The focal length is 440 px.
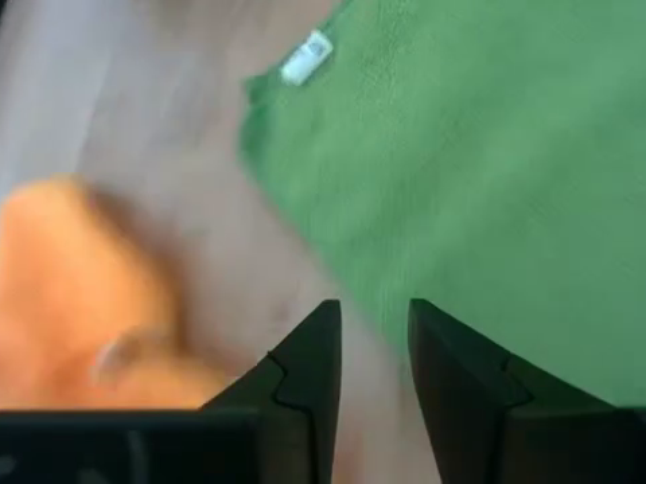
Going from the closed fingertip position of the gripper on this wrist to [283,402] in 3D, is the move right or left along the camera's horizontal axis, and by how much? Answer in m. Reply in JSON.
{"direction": "left", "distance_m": 0.019}

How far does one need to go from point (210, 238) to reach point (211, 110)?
5.9cm

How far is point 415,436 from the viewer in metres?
0.134

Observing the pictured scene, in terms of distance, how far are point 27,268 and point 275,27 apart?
0.498 feet

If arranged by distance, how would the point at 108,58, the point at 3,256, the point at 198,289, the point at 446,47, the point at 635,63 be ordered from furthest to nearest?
the point at 108,58 > the point at 3,256 > the point at 198,289 > the point at 446,47 > the point at 635,63

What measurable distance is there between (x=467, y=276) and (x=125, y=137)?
0.174 metres

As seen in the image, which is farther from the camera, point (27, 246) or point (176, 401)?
point (27, 246)

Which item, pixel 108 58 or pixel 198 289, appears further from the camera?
pixel 108 58

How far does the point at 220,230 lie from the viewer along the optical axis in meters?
0.181

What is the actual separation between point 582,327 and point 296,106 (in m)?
0.129

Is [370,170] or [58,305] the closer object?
[370,170]

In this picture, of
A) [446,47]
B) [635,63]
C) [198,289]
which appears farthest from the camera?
[198,289]

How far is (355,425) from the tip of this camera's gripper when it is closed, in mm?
53

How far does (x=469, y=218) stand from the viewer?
0.463 feet

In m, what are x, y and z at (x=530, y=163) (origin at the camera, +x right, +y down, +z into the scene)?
(0.066, -0.025, 0.137)

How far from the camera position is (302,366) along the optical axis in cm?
7.0

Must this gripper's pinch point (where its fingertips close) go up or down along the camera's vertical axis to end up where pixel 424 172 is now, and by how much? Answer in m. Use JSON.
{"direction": "up", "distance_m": 0.044}

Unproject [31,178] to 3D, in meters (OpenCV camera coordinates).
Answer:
(-0.158, -0.035, 0.239)

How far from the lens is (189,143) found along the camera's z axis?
197 millimetres

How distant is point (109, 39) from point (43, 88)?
5.2 centimetres

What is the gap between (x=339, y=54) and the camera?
17.4cm

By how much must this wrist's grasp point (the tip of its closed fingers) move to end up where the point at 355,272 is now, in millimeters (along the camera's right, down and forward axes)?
(-2, -9, 44)

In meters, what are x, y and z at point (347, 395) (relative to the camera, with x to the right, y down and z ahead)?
(0.008, 0.052, 0.146)

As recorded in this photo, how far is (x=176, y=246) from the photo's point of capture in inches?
7.41

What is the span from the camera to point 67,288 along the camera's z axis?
7.08 inches

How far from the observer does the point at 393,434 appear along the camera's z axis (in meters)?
0.137

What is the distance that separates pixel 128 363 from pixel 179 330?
0.089 ft
